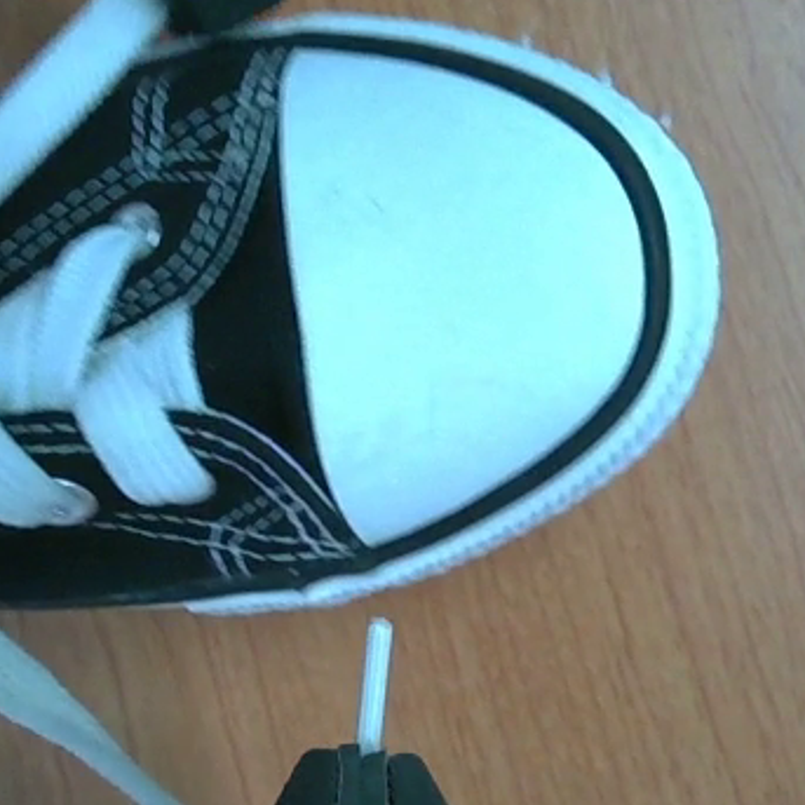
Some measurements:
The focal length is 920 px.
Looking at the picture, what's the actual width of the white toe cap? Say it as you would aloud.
four centimetres
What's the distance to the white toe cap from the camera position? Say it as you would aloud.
twelve centimetres
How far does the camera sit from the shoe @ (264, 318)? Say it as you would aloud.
twelve centimetres
